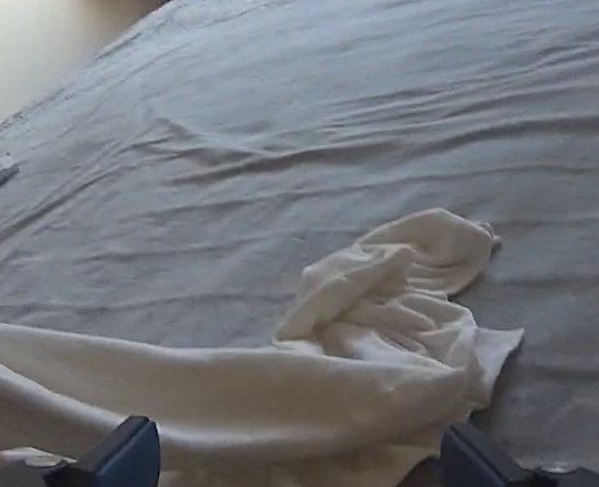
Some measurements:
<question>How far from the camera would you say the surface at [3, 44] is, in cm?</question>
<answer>201.3cm</answer>
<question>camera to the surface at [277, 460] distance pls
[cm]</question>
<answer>20.7cm</answer>
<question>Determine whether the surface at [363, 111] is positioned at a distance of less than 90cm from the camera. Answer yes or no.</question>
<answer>yes</answer>
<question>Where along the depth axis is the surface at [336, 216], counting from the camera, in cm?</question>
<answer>44.4cm</answer>
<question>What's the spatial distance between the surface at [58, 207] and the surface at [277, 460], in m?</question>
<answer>0.546m</answer>
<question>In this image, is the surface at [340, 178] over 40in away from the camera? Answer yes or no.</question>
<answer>no</answer>
